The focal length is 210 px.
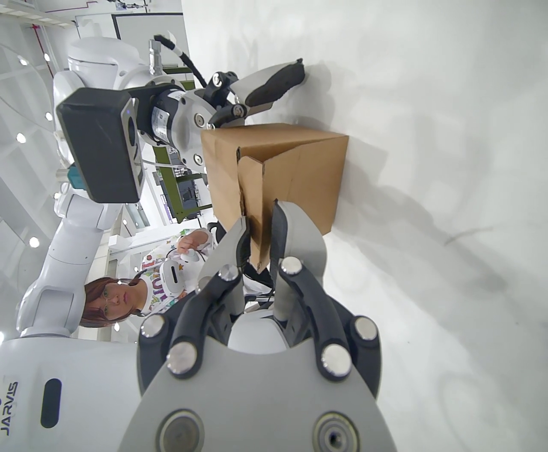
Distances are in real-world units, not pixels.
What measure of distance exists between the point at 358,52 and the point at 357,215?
10.3cm

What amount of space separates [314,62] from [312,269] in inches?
5.74

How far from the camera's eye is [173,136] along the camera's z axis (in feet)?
0.609

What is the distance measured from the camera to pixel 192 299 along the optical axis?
76 mm

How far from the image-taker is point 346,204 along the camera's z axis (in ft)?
0.517

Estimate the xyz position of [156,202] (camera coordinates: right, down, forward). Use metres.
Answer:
(-3.122, -0.468, 5.717)

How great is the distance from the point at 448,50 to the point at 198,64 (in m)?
0.513

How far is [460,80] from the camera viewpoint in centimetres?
7.2

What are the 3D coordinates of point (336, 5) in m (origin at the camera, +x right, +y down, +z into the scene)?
(0.042, -0.128, 0.109)

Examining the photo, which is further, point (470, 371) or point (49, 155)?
point (49, 155)

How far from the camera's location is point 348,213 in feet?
0.515

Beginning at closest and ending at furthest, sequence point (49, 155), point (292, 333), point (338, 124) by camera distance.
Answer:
point (292, 333) → point (338, 124) → point (49, 155)

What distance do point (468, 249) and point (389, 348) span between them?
0.382ft

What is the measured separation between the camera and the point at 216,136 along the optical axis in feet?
0.444

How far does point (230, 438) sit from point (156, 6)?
6.473 meters

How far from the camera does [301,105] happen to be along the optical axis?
0.170 metres

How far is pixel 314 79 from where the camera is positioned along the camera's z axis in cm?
14.7

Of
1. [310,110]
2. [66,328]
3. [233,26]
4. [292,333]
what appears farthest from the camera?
[66,328]

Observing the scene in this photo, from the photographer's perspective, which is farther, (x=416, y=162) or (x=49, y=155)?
(x=49, y=155)

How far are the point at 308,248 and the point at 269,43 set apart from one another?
200 millimetres

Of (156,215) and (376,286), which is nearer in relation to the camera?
(376,286)

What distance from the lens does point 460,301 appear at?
0.317 feet

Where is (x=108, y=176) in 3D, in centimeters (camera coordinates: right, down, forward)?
(-10.3, -2.8, 13.0)
